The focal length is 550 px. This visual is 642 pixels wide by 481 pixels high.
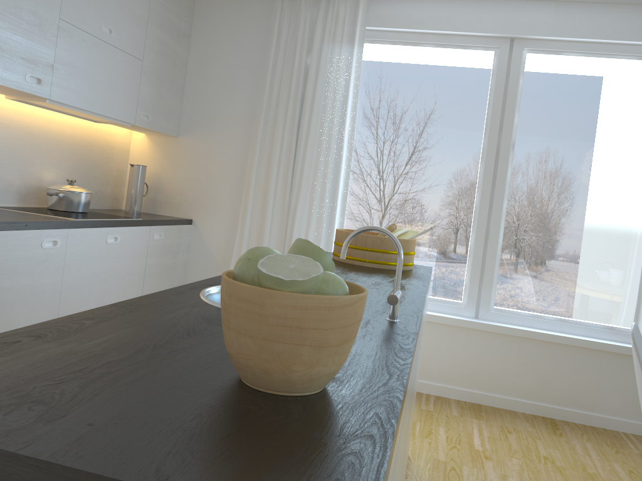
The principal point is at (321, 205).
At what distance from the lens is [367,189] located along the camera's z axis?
156 inches

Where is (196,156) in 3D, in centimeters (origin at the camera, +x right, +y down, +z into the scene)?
(-93, -37, 417)

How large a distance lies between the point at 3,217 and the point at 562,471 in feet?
9.79

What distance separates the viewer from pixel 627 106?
3615 mm

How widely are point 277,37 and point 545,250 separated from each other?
2376 millimetres

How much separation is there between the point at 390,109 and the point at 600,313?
76.7 inches

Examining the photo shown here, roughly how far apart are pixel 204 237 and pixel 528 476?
8.52 feet

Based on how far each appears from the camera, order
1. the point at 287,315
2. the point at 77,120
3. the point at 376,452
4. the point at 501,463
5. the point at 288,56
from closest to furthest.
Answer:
the point at 376,452 < the point at 287,315 < the point at 501,463 < the point at 77,120 < the point at 288,56

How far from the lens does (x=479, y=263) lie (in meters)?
3.76

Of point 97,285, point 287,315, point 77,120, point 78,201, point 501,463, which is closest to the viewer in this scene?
point 287,315

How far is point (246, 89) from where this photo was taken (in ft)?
13.4

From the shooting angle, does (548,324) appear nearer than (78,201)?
No

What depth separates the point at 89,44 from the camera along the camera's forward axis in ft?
10.1

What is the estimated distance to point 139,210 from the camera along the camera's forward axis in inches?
160

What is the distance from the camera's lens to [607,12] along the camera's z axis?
3.57 metres

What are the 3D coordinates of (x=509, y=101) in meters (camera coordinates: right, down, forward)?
(1.27, -0.70, 3.74)

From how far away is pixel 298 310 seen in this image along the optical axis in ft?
2.23

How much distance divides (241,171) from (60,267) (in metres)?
1.60

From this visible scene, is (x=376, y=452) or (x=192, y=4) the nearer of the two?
(x=376, y=452)

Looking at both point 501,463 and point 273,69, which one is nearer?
point 501,463

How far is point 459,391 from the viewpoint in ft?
12.2

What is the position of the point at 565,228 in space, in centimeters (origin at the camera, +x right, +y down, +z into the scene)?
(162, 16, 368)

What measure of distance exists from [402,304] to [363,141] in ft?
8.39
